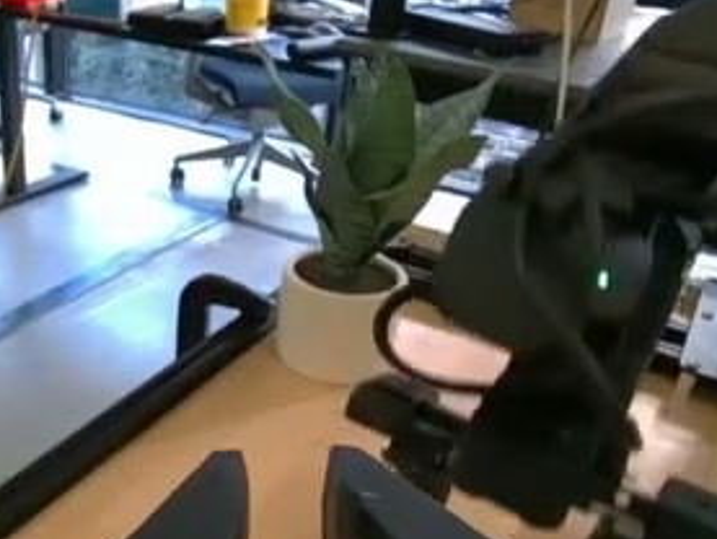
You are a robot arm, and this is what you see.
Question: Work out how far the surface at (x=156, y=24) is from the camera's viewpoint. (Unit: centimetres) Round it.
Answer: The depth is 211 centimetres.

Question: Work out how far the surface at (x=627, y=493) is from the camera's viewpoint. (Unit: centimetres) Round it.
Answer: The depth is 39 centimetres.

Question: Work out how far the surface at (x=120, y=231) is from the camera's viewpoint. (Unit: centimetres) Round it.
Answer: The depth is 284 centimetres.

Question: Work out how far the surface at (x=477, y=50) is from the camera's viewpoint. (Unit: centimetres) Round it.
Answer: The depth is 110 centimetres.

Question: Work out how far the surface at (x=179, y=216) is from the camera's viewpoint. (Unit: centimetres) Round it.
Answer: The depth is 303 centimetres.

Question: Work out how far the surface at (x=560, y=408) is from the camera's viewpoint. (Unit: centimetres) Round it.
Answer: The depth is 35 centimetres.

